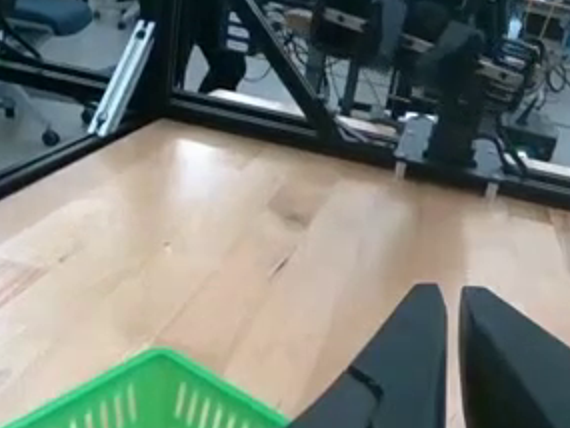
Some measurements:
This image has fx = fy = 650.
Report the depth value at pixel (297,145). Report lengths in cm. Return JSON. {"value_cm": 84.1}
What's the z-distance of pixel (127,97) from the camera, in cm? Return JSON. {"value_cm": 82.1}
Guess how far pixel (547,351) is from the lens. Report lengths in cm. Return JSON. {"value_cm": 7.6}
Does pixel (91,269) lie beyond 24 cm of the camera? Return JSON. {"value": true}
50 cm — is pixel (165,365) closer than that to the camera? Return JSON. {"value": true}
